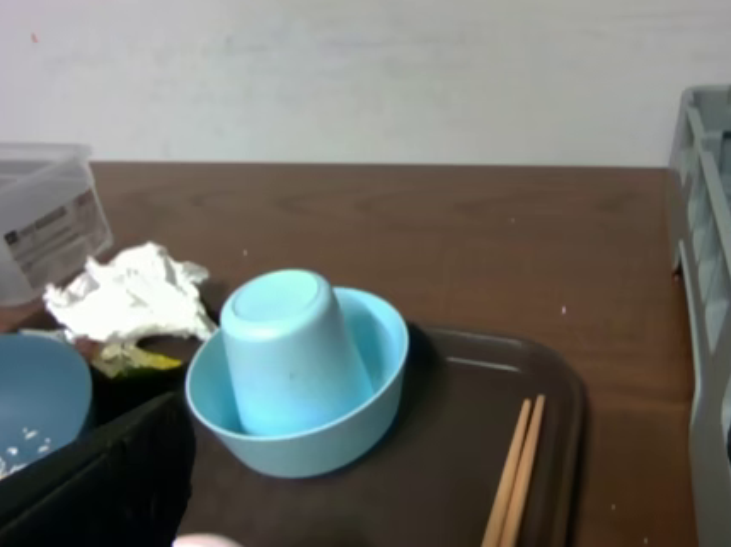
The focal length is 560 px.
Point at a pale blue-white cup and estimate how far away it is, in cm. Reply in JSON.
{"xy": [300, 377], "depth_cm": 26.7}
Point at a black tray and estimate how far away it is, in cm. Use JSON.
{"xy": [409, 496], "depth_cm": 27.4}
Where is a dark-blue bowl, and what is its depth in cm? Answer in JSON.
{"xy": [0, 392], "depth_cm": 34.4}
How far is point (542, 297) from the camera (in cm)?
41.1
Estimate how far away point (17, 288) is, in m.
0.45
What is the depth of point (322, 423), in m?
0.28
